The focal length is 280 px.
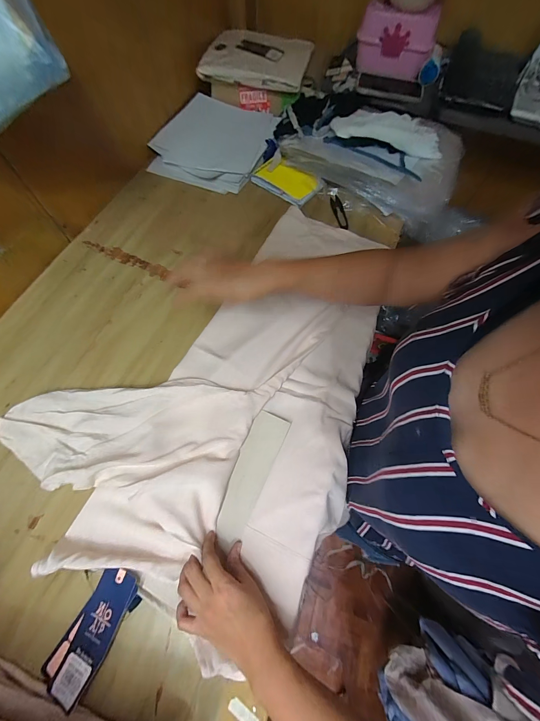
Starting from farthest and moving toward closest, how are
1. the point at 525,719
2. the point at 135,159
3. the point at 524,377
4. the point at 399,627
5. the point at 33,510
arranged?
the point at 399,627 > the point at 135,159 > the point at 525,719 > the point at 33,510 > the point at 524,377

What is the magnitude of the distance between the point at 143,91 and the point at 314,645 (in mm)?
1779

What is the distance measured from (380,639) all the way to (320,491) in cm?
104.1

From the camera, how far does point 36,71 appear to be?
283mm

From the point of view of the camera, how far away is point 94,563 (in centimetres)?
32.4

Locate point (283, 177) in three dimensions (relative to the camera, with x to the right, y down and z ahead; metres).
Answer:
(0.030, -0.409, 0.624)

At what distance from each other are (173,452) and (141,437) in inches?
2.00

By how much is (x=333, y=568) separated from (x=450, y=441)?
112.7cm

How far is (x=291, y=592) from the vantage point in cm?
33.5

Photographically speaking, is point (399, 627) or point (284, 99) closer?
point (284, 99)

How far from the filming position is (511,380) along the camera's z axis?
0.185 metres

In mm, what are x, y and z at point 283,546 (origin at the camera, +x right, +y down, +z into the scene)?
(17, 236, 355)

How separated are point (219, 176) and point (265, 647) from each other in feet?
2.571

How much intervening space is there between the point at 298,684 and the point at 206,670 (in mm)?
103

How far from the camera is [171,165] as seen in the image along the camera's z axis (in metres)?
0.636

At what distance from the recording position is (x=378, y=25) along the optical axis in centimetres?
62.5

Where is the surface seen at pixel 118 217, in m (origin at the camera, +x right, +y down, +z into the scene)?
(-0.312, -0.295, 0.577)

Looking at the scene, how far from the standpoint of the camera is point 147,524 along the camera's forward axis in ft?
1.156

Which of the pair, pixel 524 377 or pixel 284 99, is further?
pixel 284 99

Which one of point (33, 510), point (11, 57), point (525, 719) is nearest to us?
point (11, 57)

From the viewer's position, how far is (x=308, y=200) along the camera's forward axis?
607 mm

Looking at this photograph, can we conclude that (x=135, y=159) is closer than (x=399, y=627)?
Yes

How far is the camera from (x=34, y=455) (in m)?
0.382
